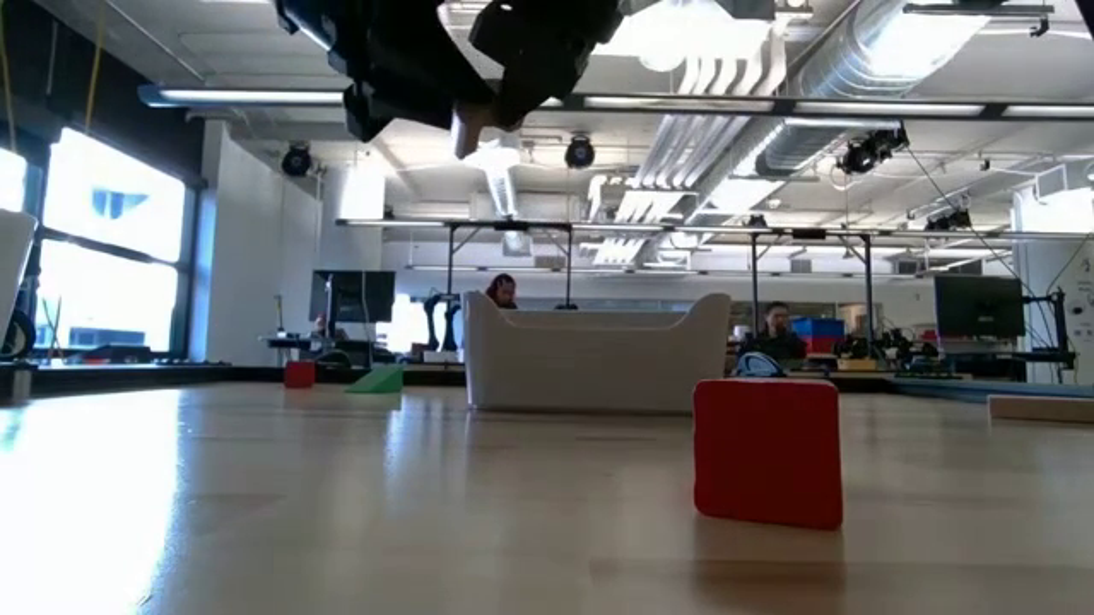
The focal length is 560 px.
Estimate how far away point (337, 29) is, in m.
0.343
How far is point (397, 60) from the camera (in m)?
0.340
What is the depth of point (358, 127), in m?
0.427
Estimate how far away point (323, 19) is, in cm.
34.7
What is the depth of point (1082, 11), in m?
0.362
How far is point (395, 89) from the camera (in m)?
0.382
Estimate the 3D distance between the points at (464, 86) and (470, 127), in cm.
3.5
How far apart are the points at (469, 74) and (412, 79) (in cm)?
5.4
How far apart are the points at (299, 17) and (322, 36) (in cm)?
1.7
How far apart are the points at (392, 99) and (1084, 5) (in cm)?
45.6
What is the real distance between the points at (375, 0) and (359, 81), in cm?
6.7
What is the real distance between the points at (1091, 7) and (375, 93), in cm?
46.9
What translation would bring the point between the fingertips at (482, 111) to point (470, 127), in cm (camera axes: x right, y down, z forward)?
-0.9, 0.7, 1.0
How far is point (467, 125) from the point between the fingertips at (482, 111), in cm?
1.6
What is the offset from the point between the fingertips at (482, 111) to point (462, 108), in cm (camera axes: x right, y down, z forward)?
-1.5, -0.6, 1.0
